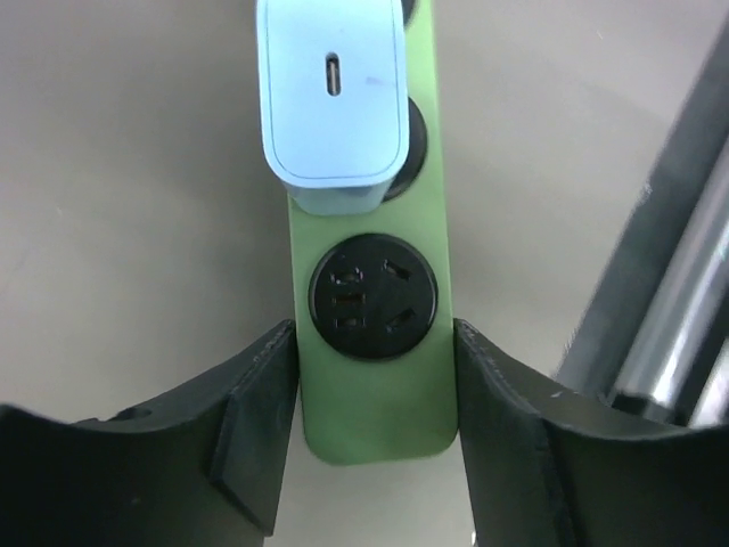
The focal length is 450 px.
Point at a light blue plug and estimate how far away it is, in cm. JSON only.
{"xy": [333, 74], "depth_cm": 9.5}
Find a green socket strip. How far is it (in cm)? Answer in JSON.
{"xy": [388, 410], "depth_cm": 12.8}
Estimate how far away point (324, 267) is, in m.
0.123
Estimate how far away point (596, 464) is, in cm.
4.9
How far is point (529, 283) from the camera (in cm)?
16.9
